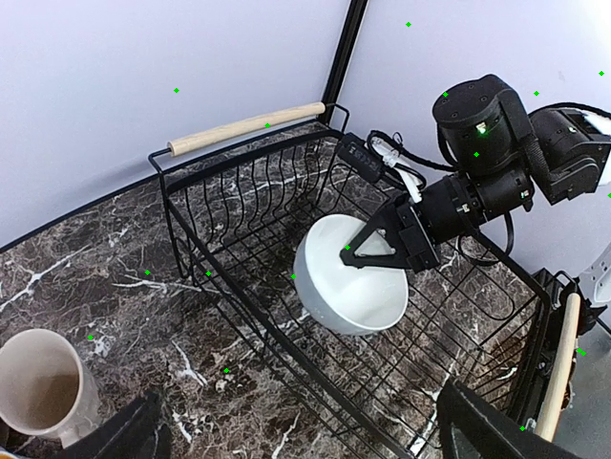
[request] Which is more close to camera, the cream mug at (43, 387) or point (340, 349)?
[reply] The cream mug at (43, 387)
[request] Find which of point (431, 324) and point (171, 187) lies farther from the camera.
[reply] Point (431, 324)
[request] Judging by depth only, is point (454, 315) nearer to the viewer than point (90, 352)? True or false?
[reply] False
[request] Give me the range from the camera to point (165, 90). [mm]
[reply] About 503 mm
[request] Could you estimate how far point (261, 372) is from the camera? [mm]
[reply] About 374 mm
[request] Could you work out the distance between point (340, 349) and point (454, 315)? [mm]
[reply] About 221 mm
